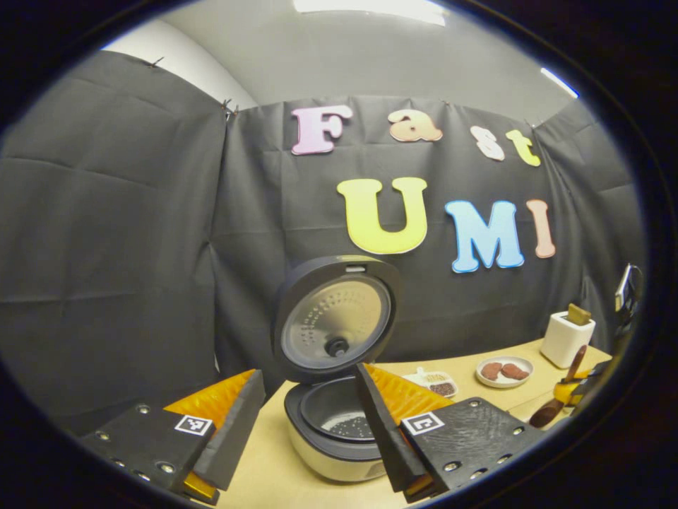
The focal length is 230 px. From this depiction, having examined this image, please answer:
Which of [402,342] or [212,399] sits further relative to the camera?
[402,342]

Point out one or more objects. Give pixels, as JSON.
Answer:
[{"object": "spoon", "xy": [556, 403]}, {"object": "chopstick holder", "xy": [566, 338]}]

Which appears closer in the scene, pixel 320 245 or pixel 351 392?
pixel 351 392

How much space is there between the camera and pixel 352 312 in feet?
1.265

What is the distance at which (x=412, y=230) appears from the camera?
0.815 m

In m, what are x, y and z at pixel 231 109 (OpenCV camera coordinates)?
(-0.636, -1.059, 1.022)

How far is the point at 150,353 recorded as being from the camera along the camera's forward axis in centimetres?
46.0

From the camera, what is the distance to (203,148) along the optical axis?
80.2cm

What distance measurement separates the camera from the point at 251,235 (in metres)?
0.844

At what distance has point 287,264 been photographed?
828 millimetres

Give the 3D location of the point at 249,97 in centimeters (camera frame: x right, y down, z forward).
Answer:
(-113.0, -249.5, 222.1)

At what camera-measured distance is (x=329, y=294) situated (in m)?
0.350

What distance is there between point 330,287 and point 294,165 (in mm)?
765

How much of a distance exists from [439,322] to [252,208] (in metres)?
0.919

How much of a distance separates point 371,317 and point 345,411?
229mm

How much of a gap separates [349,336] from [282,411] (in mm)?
322

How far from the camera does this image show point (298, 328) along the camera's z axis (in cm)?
34.8

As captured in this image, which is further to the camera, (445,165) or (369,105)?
(369,105)
